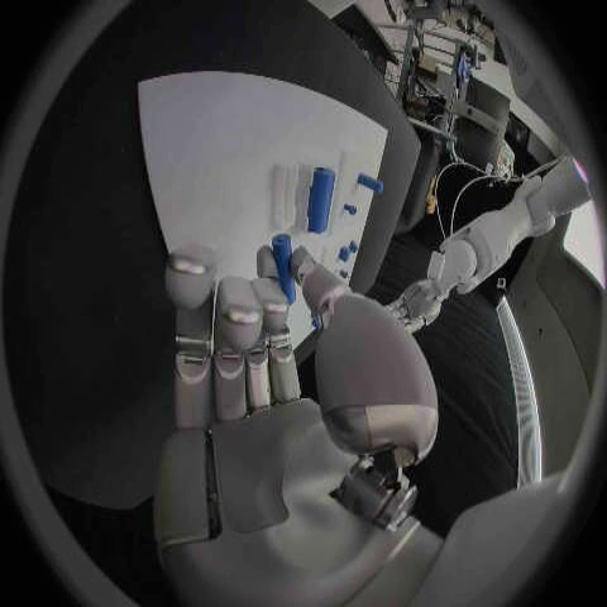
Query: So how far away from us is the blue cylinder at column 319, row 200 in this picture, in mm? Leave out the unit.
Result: 179
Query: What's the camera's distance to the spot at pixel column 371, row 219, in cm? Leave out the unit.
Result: 39.7
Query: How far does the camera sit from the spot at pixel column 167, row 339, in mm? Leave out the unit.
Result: 145
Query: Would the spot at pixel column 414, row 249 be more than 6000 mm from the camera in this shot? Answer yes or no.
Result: No.
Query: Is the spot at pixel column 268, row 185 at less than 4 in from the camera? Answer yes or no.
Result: No.
